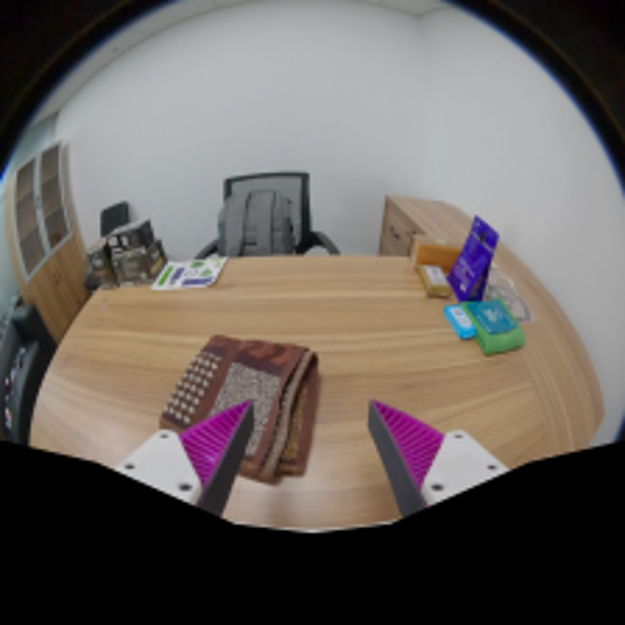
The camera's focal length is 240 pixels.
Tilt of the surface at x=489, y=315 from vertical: 86°
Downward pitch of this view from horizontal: 42°
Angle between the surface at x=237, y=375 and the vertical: 76°
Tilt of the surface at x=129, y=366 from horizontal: 0°
